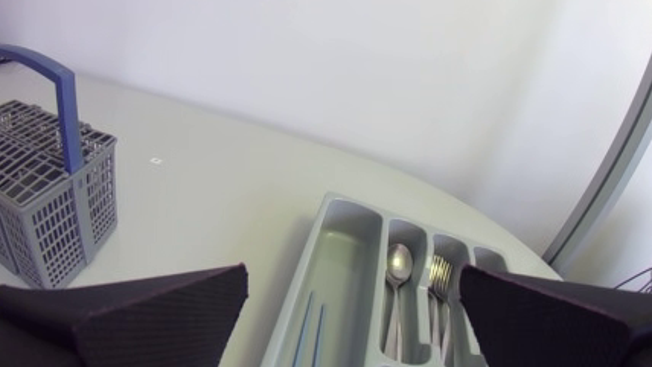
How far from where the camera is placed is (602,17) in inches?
21.48

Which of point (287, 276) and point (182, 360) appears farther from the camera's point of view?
point (287, 276)

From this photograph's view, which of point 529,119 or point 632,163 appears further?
point 529,119

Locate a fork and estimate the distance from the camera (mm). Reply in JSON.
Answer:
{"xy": [436, 279], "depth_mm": 441}

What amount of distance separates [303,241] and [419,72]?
44.4 centimetres

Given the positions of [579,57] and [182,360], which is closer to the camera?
[182,360]

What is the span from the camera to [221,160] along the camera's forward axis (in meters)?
0.579

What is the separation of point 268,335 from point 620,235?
110.9cm

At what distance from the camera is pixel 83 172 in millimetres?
262

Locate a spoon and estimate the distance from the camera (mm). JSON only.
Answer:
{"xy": [402, 264], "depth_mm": 440}

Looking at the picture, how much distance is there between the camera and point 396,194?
2.150ft

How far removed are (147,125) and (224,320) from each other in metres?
0.636

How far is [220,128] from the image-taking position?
2.236 feet

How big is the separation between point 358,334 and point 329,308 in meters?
0.057

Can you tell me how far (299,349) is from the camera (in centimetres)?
31.0

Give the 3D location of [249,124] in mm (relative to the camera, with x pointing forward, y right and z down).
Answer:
(742, -170, -130)

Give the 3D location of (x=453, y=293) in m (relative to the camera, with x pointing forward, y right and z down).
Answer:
(0.421, 0.166, 0.146)

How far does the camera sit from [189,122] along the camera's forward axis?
2.191 feet

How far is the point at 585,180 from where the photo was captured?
2.439 ft
